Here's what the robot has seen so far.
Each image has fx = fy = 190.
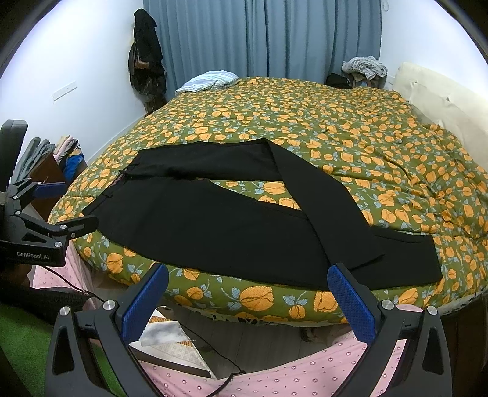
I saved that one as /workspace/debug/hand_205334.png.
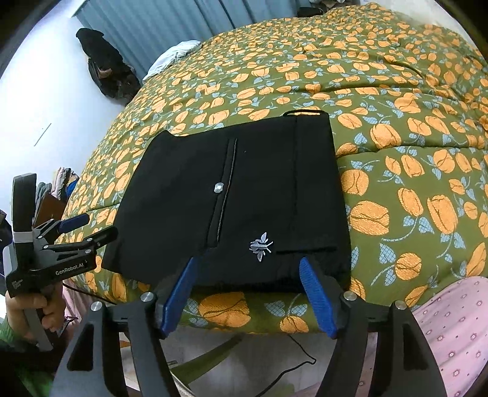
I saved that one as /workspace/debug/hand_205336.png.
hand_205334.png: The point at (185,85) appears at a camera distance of 50.3in.
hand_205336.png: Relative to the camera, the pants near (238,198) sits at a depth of 6.5in.
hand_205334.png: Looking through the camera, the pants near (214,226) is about 14.5in away.
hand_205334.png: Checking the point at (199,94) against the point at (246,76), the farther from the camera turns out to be the point at (246,76).
